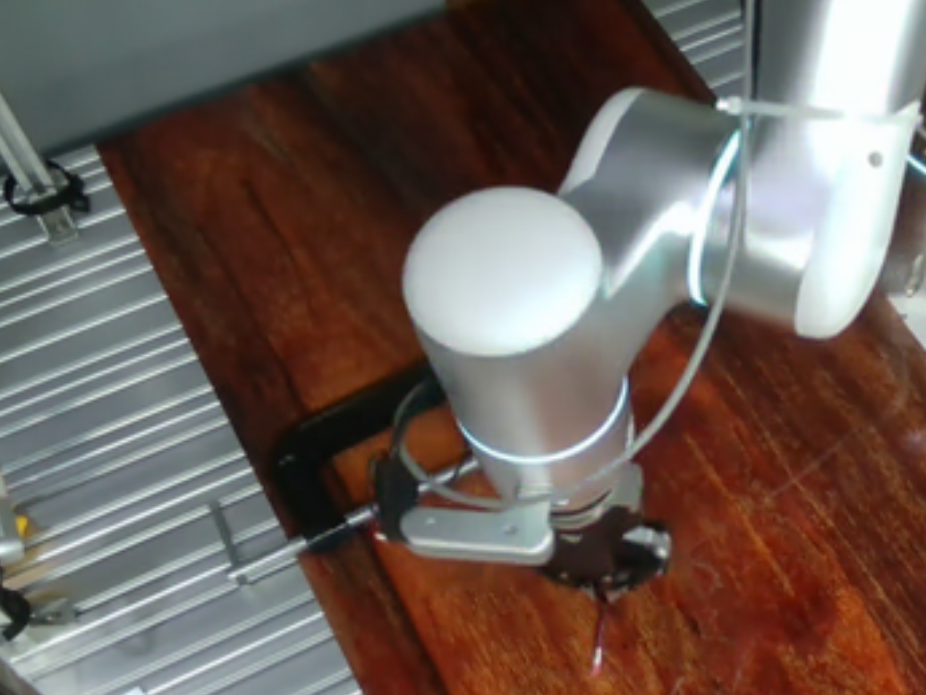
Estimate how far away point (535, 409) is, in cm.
61.8
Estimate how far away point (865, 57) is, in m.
0.586
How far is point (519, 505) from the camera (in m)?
0.728
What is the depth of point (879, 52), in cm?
58.5
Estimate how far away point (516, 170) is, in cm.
56.2
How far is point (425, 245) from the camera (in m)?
0.548
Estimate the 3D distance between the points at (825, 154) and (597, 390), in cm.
16.3
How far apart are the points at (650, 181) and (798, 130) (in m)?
0.076
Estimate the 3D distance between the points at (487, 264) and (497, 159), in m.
0.058
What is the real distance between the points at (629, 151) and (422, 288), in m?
0.142
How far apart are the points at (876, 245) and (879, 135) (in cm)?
5.4
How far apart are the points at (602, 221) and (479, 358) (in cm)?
8.7
